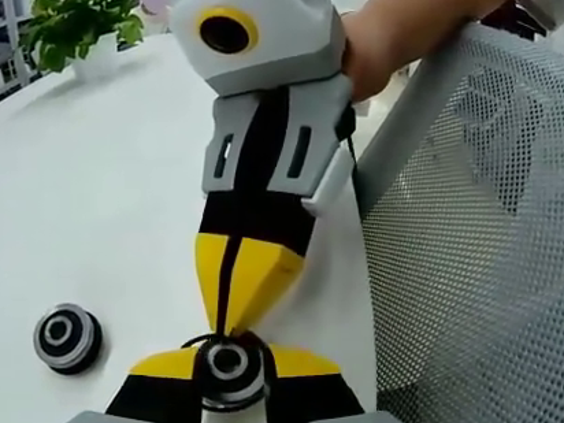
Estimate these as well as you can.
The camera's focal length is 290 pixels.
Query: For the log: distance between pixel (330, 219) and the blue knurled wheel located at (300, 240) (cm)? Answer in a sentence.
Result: I can't see the blue knurled wheel here.
